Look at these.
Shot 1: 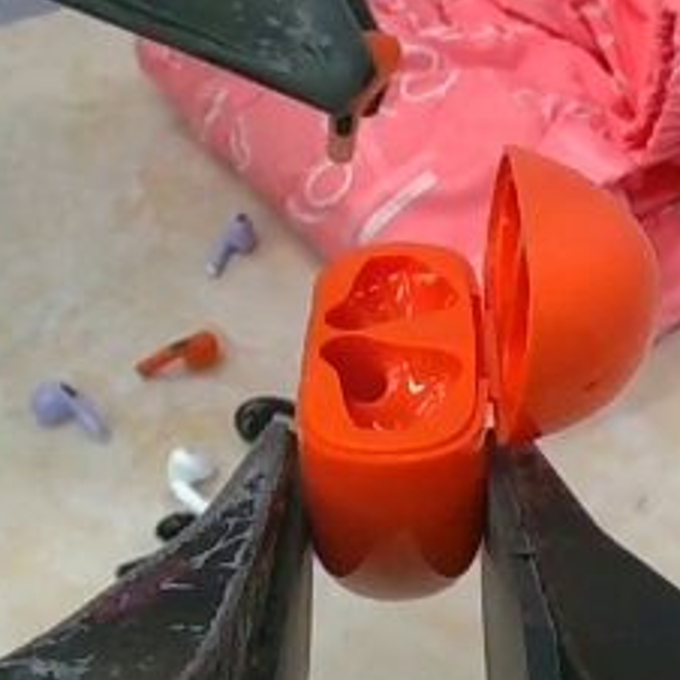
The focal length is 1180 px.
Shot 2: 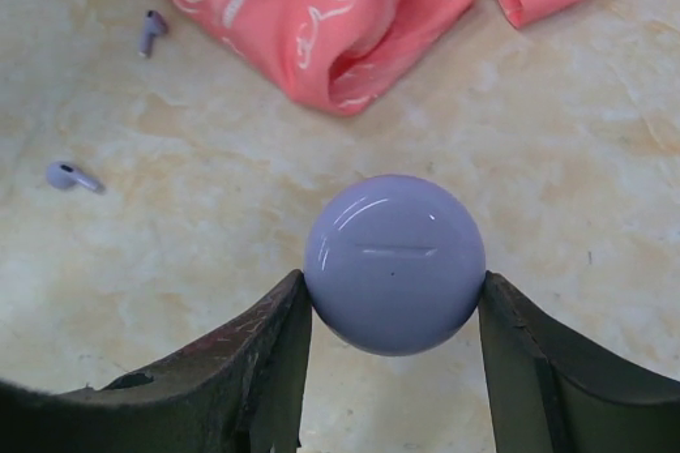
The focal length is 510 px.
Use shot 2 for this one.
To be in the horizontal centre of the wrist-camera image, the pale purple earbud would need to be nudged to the right.
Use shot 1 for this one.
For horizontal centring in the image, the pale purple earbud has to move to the right.
